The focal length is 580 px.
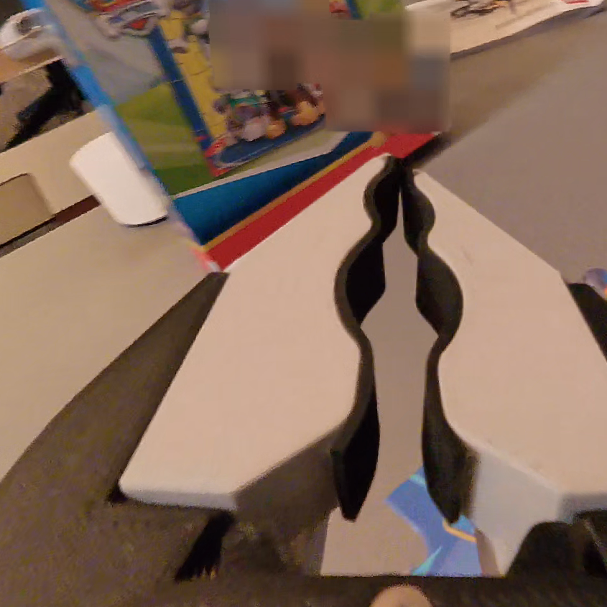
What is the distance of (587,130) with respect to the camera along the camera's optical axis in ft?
1.101

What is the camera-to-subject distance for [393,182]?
125mm

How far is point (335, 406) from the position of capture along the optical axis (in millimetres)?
77

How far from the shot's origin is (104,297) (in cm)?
37.5

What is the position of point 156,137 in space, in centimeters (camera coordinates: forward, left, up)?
(29.4, 6.9, 8.4)

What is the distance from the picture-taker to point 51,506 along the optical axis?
0.239 ft

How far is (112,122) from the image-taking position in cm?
29.2

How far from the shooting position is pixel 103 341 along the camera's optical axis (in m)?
0.347

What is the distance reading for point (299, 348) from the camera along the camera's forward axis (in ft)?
0.282

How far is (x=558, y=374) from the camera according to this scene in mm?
75
